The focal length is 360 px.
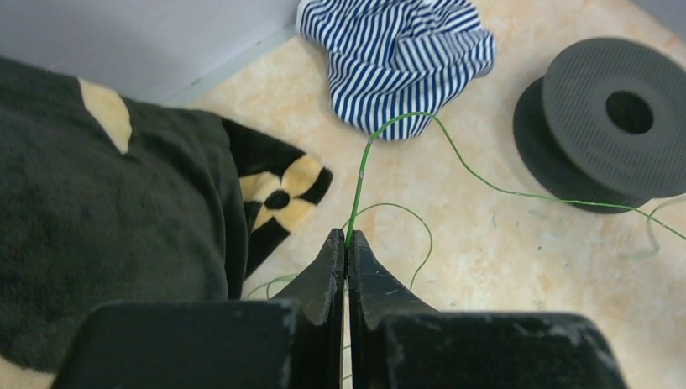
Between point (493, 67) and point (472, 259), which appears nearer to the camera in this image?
point (472, 259)

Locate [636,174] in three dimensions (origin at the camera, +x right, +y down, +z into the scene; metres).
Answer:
(0.304, -0.021, 0.366)

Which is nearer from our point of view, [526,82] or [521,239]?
[521,239]

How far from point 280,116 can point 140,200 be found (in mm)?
230

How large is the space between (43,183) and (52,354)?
0.081 m

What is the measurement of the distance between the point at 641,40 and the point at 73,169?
689 millimetres

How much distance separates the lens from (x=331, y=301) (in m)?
0.079

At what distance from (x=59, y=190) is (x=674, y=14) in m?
0.775

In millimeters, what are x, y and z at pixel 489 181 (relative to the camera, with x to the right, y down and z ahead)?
(174, -16, 428)

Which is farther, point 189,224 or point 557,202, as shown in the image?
point 557,202

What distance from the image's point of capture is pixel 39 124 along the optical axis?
0.205 metres

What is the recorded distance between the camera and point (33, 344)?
15.9 cm

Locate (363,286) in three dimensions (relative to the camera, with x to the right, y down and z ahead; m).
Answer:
(0.005, 0.022, 0.087)

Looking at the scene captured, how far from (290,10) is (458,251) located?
1.234ft

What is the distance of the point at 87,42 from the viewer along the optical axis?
344mm

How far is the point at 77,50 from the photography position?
1.127ft

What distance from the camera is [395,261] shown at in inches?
15.42

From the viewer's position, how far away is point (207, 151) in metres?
0.339

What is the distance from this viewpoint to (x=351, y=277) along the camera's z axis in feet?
0.314

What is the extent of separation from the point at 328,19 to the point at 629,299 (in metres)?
0.478

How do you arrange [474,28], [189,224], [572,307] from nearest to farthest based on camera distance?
[189,224]
[572,307]
[474,28]

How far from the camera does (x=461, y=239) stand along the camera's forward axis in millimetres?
404

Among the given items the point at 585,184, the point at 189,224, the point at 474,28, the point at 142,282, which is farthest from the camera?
the point at 474,28
